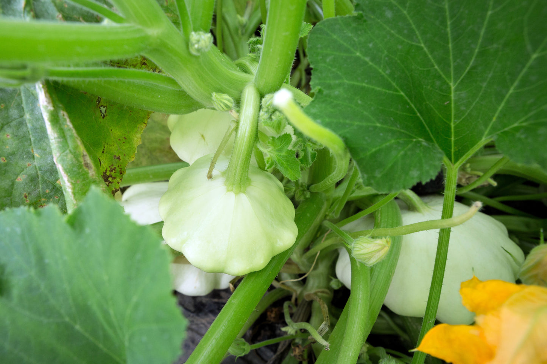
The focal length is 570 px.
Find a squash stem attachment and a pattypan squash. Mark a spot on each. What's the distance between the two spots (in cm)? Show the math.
Squash stem attachment: pixel (244, 141), depth ≈ 35.5 cm
Pattypan squash: pixel (462, 261), depth ≈ 47.3 cm
Difference across the image ≈ 19.9 cm
Depth difference = 47.3 - 35.5 = 11.8 cm
Total distance = √(difference across the image² + depth difference²) = √(19.9² + 11.8²) = 23.1 cm
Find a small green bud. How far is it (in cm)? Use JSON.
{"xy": [370, 250], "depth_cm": 37.9}
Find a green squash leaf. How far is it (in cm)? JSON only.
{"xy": [104, 132], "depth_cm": 41.9}
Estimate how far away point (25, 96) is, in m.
0.41
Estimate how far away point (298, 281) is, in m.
0.57
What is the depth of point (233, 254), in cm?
37.0
